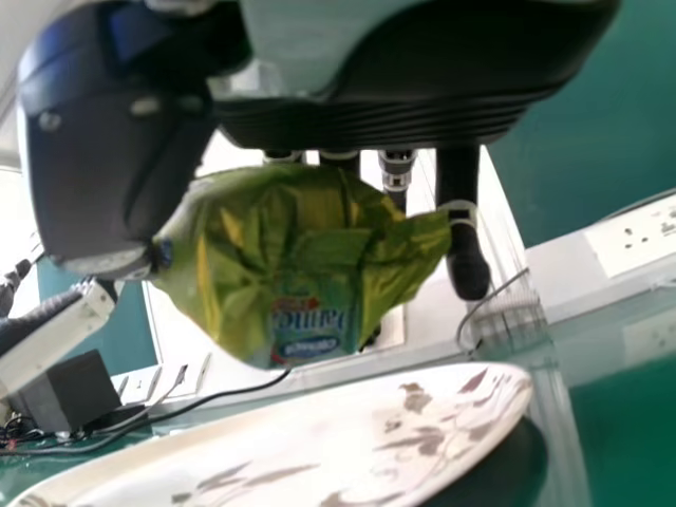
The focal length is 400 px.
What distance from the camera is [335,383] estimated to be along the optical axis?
1.798ft

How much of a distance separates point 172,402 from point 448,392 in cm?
59.4

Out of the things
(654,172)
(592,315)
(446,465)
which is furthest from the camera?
(654,172)

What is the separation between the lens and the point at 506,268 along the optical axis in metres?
0.56

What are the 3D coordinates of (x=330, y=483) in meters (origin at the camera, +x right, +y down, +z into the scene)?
(-0.013, 0.096, 0.151)

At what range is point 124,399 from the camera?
75.6 cm

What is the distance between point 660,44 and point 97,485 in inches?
33.59

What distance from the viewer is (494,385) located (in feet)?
0.69

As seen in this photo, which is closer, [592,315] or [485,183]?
[592,315]

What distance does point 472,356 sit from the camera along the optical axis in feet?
1.48

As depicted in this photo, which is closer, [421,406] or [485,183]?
[421,406]

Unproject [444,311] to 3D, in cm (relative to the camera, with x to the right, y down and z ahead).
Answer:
(11.3, 7.7, 52.7)

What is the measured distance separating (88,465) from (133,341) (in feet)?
2.41

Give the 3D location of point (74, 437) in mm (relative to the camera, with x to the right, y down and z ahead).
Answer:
(-484, 311, 527)

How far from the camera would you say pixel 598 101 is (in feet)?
1.69

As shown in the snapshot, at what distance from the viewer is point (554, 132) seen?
544mm

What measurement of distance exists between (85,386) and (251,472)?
544 millimetres

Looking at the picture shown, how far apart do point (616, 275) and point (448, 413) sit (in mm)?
333

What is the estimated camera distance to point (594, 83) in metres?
0.52

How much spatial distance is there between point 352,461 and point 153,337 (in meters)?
0.81

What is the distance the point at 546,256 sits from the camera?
0.50m

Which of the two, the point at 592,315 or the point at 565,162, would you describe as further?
the point at 565,162

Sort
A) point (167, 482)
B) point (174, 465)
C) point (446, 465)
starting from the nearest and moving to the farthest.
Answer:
point (446, 465) → point (167, 482) → point (174, 465)
